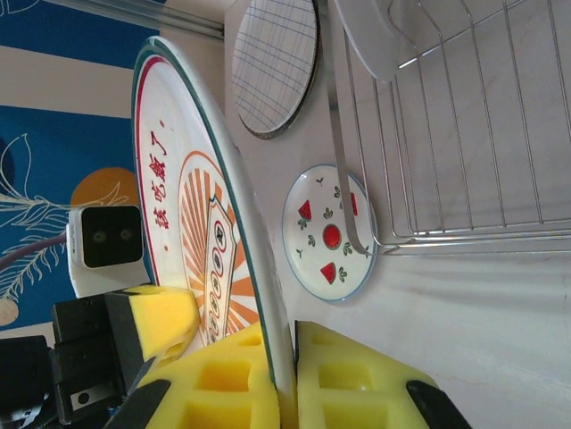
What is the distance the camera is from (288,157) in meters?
0.624

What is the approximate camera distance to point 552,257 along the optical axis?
1.018 ft

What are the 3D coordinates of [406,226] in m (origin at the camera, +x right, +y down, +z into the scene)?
(0.152, 0.015, 0.433)

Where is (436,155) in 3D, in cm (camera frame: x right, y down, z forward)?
(17.3, -6.7, 39.6)

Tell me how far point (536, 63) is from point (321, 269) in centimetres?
37.5

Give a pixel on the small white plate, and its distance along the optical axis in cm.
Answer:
[329,234], 54.3 cm

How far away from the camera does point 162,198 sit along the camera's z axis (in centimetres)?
18.9

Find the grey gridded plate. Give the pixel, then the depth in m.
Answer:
(277, 72), 0.600 m

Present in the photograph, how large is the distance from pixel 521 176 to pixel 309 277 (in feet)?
1.146

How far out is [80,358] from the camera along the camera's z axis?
7.93 inches

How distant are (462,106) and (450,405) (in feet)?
1.248

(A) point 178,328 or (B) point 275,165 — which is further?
(B) point 275,165

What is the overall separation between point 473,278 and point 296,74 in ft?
1.281

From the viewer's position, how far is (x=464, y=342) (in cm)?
37.8

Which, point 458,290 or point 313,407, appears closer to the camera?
point 313,407

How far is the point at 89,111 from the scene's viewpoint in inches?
28.14

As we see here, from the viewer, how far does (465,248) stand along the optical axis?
374mm

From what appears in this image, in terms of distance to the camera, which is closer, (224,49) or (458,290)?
(458,290)

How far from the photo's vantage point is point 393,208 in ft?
1.471

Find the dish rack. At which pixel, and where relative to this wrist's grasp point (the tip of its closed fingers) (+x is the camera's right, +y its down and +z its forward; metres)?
(446,134), offset (0.178, -0.122, 0.291)
